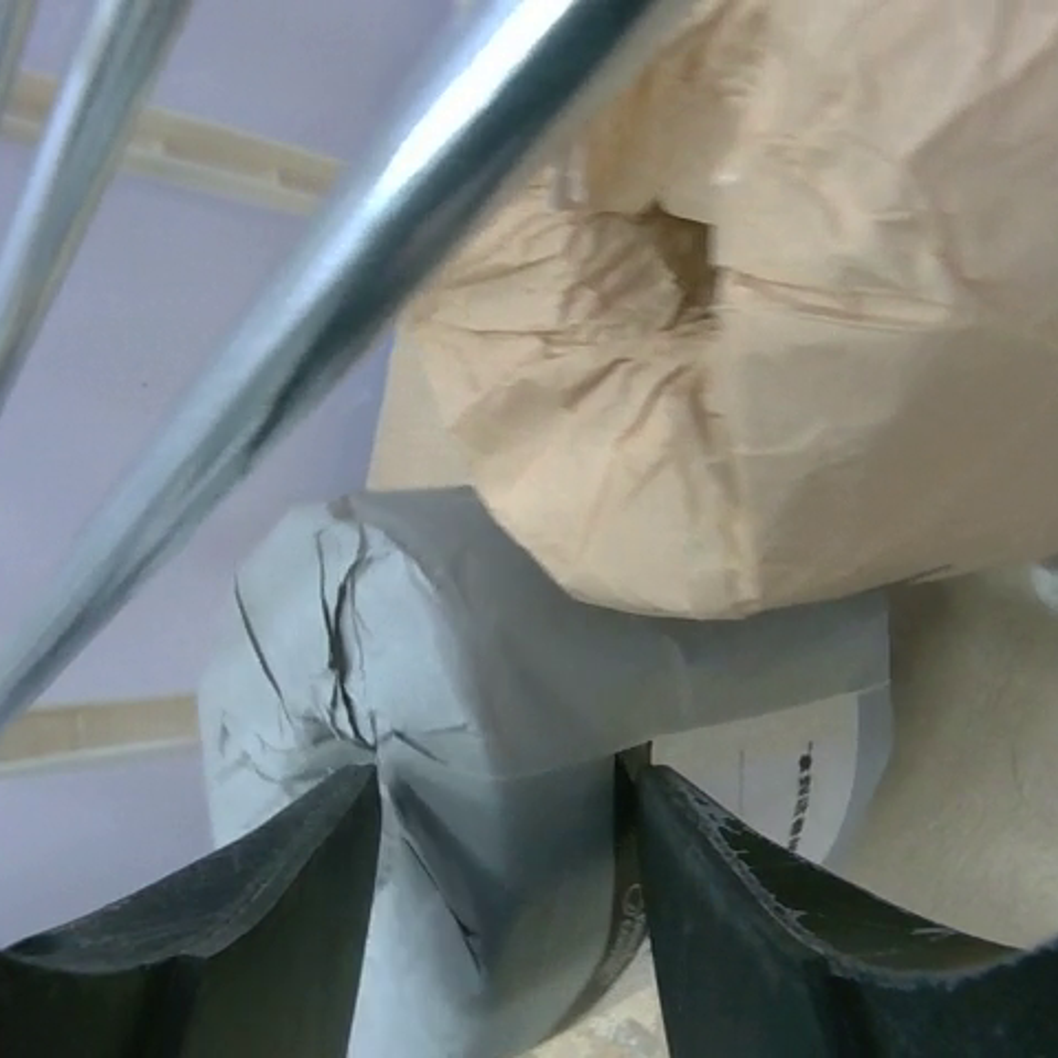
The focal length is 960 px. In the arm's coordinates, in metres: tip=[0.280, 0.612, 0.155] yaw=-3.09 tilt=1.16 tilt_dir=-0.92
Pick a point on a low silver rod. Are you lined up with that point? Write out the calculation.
Low silver rod: pixel (541, 60)
Spot straight below the gripper: (500, 776)
Gap right in the image ≈ 0.080 m
Gap up in the image ≈ 0.051 m
Image right, in the arm's axes = (cos(yaw), sin(yaw)) = (cos(-3.09), sin(-3.09)) = (-0.999, -0.052)
Image up, in the arm's axes = (-sin(yaw), cos(yaw)) = (0.052, -0.999)
Move = gap right × image right + gap up × image up = 0.080 × (-0.999, -0.052) + 0.051 × (0.052, -0.999) = (-0.077, -0.055) m
Target = tip + move = (0.280, 0.612) + (-0.077, -0.055) = (0.203, 0.557) m
Distance to move = √((-0.077)² + (-0.055)²) = 0.095 m
Lined up (within 0.02 m)? 0.095 ≥ 0.02, so no
